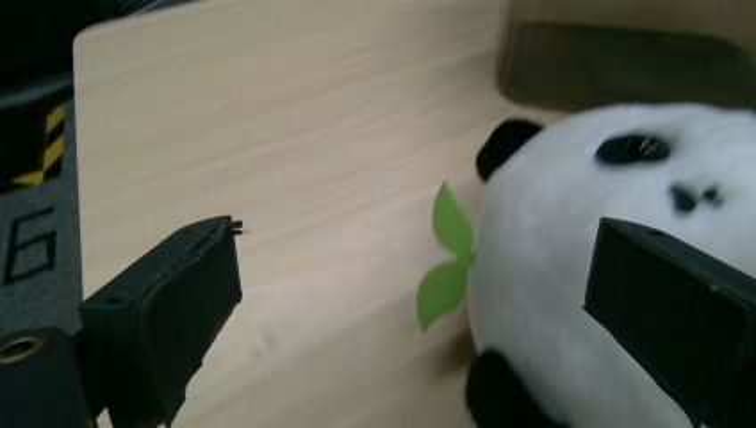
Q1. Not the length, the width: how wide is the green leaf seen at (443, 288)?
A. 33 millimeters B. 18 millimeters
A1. B

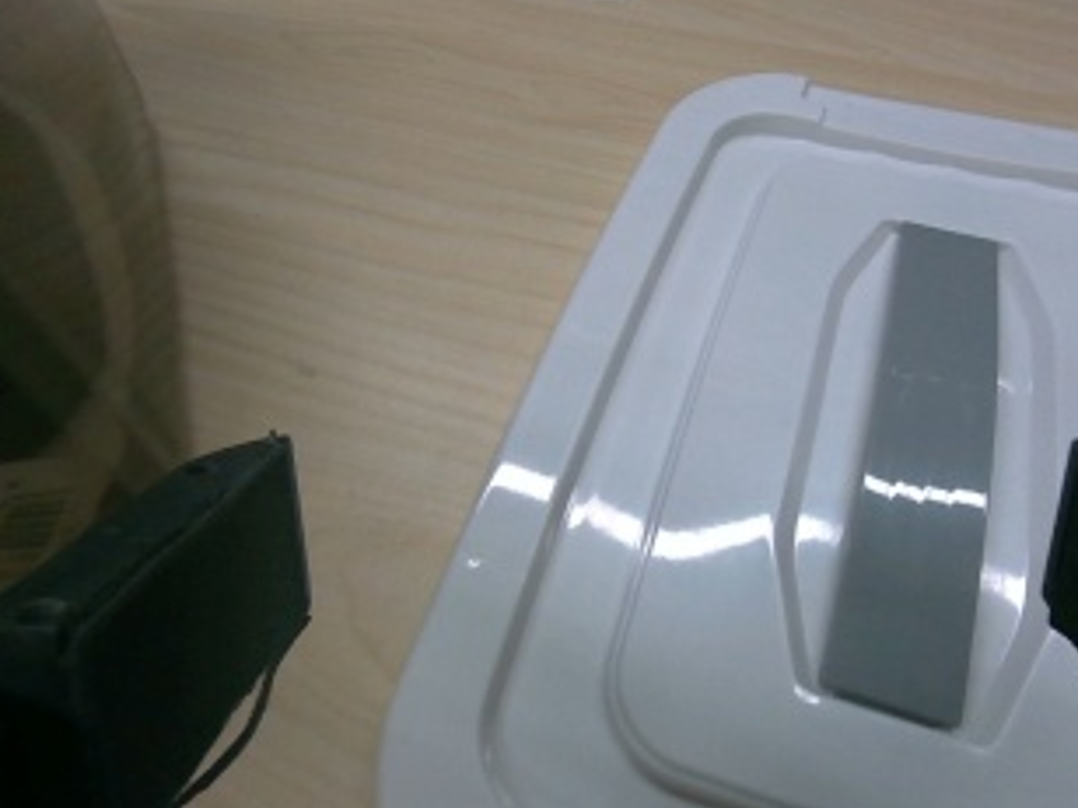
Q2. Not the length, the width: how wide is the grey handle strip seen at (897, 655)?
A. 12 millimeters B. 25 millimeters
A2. B

